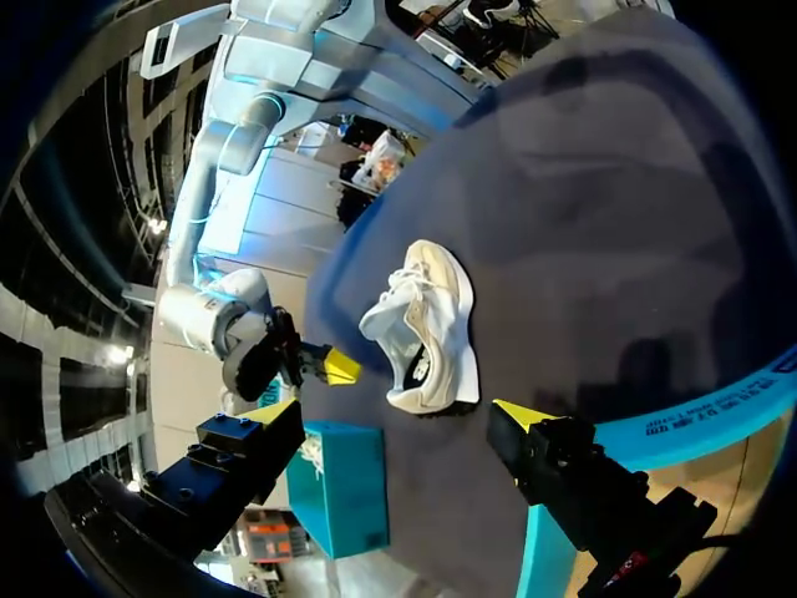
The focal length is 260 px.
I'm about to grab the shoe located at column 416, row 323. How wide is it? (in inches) Best guess: 6.0 inches.
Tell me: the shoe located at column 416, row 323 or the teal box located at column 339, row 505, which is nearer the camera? The shoe is closer to the camera.
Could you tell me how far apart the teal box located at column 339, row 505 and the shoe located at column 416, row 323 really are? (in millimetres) They're about 397 millimetres apart.
